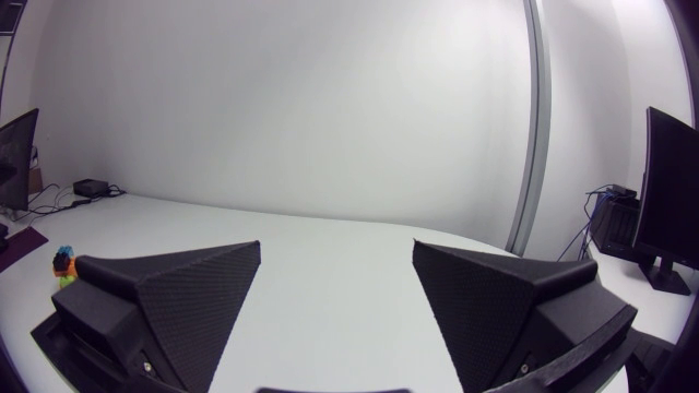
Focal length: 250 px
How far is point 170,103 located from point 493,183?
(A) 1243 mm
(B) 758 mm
A
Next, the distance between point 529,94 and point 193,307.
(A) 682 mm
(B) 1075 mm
B
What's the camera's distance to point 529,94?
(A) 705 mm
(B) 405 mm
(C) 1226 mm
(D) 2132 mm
A
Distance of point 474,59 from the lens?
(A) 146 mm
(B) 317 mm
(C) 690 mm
C
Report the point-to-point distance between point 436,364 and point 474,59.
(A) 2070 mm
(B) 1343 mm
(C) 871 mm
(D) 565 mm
C
